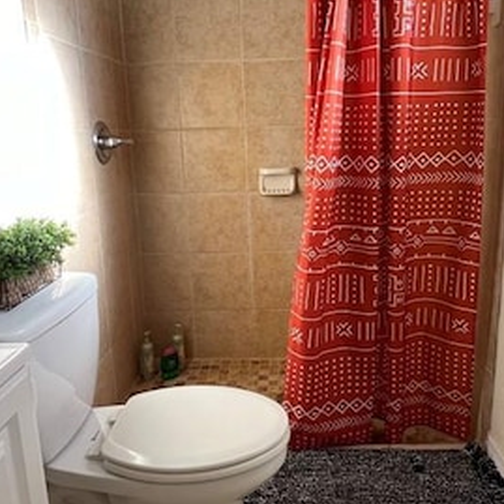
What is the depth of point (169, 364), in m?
2.379
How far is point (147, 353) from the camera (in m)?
2.373
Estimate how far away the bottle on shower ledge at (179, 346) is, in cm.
245.5
